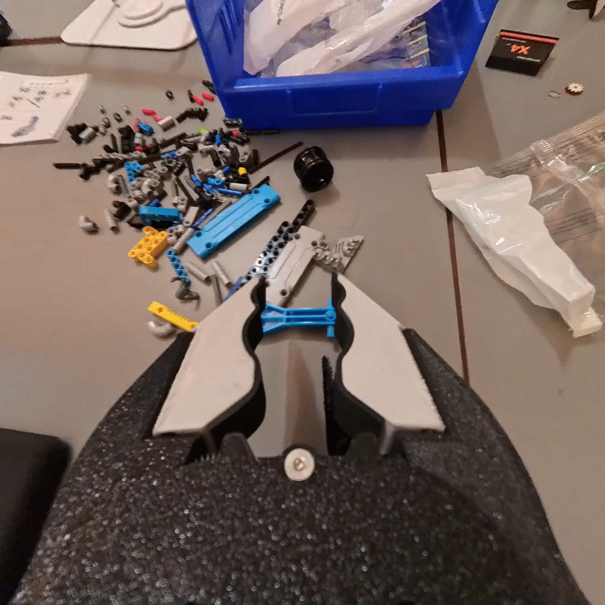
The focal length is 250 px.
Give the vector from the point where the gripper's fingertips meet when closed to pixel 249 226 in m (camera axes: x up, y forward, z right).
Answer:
(0.053, 0.074, -0.046)

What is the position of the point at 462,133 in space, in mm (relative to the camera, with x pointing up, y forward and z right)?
(162, 243, 153)

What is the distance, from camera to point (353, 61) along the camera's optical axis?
0.23 m

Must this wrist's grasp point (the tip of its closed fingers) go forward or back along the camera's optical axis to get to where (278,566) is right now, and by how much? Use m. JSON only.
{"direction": "back", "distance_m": 0.113}

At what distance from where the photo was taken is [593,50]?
0.27 m

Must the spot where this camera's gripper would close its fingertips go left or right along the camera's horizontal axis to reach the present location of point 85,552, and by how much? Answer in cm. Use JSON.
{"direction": "left", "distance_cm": 3.4}

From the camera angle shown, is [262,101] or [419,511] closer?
[419,511]

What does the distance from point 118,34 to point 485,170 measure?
52.8 centimetres

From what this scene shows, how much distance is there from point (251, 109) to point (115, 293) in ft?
0.67

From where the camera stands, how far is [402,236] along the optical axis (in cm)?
20.8

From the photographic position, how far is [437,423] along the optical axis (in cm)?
6.3

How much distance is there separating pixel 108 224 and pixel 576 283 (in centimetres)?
35.7

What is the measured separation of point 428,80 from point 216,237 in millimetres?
211

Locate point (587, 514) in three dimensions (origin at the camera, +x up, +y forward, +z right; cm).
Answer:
(-11.3, 13.6, 15.3)

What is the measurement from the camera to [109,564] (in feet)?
0.13

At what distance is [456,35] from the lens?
0.682 ft

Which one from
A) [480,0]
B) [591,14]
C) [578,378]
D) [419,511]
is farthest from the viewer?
[591,14]

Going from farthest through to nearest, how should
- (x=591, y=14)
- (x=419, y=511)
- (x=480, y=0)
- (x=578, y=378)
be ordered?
(x=591, y=14)
(x=480, y=0)
(x=578, y=378)
(x=419, y=511)

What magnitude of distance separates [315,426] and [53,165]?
375 mm

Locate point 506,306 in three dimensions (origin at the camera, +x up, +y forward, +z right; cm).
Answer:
(-0.3, 18.0, 14.5)

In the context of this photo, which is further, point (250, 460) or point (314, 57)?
point (314, 57)

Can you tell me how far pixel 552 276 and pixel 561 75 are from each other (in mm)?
264

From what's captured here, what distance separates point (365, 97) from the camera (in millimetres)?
216

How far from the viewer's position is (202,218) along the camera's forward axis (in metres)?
0.23

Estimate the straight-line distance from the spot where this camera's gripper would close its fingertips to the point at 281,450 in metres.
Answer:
0.11

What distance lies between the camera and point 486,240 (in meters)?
0.18

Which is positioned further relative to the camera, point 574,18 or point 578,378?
point 574,18
